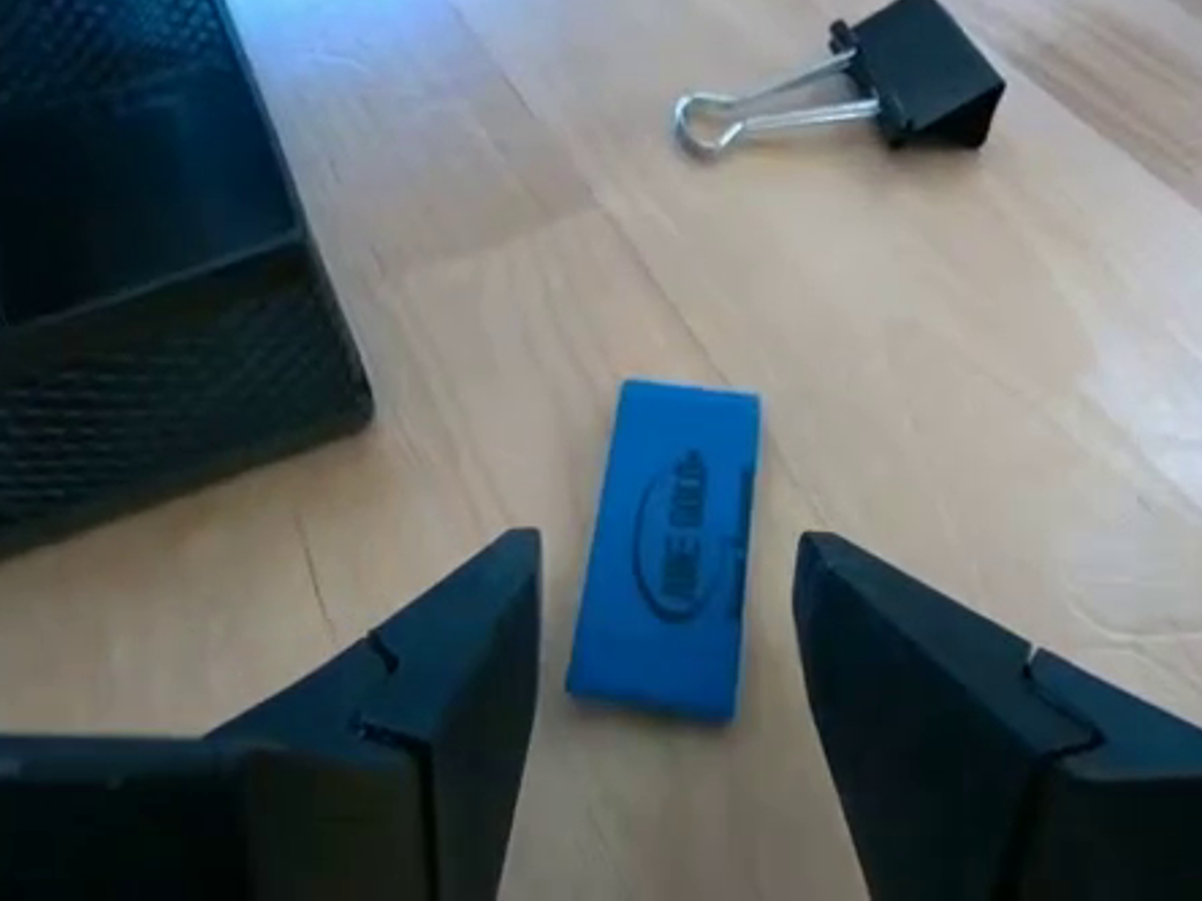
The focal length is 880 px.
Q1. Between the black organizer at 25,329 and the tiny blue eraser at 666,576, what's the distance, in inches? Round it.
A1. Approx. 3 inches.

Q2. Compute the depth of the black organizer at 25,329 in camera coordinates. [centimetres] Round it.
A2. Approx. 10 centimetres.

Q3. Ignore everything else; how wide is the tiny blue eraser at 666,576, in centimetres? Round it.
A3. Approx. 2 centimetres.

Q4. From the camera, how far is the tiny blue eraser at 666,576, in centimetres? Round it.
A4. Approx. 11 centimetres.

